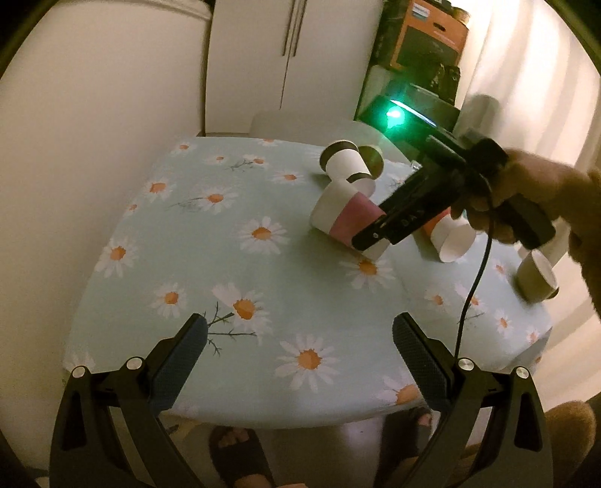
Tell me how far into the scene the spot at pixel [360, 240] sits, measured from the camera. Approx. 239 millimetres.
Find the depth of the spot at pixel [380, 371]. Approx. 186 millimetres.
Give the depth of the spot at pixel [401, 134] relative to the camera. Approx. 148 millimetres.
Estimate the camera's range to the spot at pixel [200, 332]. Approx. 100 millimetres.
